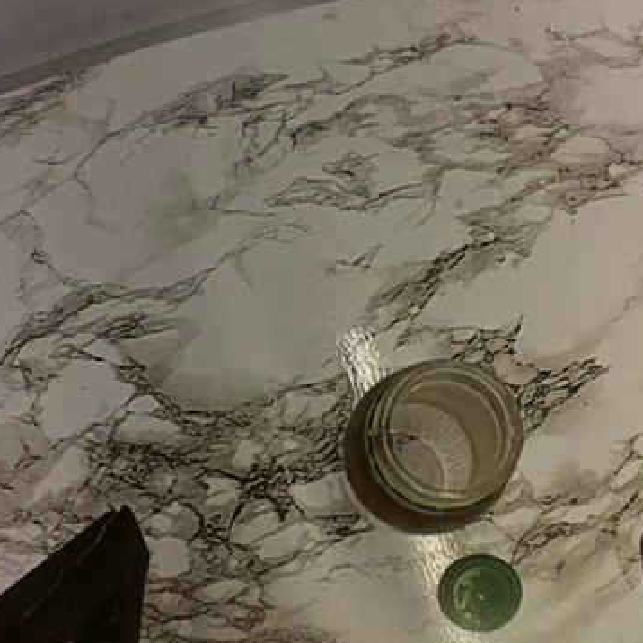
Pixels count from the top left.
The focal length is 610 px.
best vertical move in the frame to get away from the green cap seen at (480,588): up
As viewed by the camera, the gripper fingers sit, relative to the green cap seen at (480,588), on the left.
